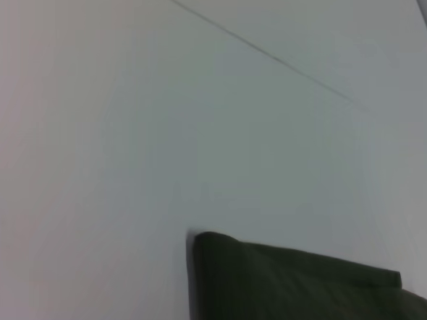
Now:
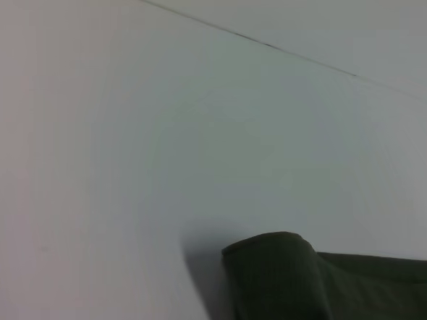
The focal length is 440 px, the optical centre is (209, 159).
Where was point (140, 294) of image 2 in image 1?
[155, 263]
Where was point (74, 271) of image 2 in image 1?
[106, 236]
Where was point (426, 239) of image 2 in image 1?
[383, 250]
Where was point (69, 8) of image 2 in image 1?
[114, 0]
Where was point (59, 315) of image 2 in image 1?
[93, 271]
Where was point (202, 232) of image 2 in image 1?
[206, 218]
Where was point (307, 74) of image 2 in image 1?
[304, 88]
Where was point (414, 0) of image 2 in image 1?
[403, 30]
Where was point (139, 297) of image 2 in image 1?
[154, 266]
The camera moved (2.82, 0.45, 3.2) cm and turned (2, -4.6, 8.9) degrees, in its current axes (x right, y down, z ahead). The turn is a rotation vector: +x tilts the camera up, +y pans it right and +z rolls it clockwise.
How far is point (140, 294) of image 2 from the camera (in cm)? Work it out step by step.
Same point in image 1: (155, 263)
Lens distortion: small
Corrected for the turn = (155, 263) rotated by (-2, 4.6, -8.9) degrees = (208, 283)
Shift in x = 208 - 140 = 68 px
Pixels from centre = 208 - 209 = -1 px
Depth = (focal length * move right - pixels from centre * move ahead) / shift = (440 * 2.82 - (-1) * 3.2) / 68 = (1240.8 - (-3.2)) / 68 = 1244 / 68 = 18.3 cm
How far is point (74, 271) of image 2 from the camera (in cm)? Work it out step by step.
Same point in image 1: (106, 236)
Lens distortion: small
Corrected for the turn = (106, 236) rotated by (-2, 4.6, -8.9) degrees = (156, 263)
Shift in x = 156 - 74 = 82 px
Pixels from centre = 156 - 209 = -53 px
Depth = (focal length * move right - pixels from centre * move ahead) / shift = (440 * 2.82 - (-53) * 3.2) / 82 = (1240.8 - (-169.6)) / 82 = 1410.4 / 82 = 17.2 cm
